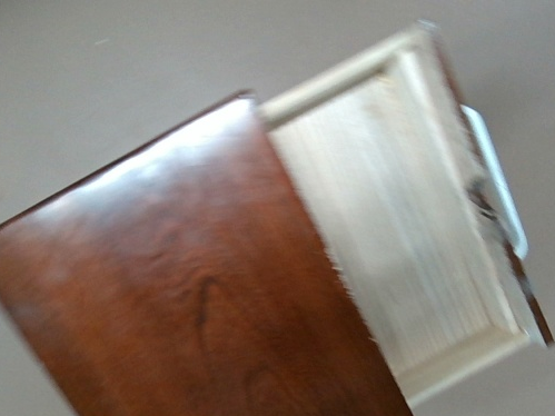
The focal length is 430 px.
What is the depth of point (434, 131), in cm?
40.0
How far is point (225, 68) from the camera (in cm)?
51.8
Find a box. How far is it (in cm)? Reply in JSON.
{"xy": [198, 323], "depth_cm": 35.8}
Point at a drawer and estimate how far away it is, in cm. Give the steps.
Pixel: (408, 223)
Edges: (343, 61), (492, 362)
Size in the image = √((492 − 343)² + (362 − 61)²) = 336 px
True size ≈ 32.9 cm
Distance = focal length × true size / size in the image = 430 × 32.9 / 336 = 42.1 cm
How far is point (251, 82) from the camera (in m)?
0.524
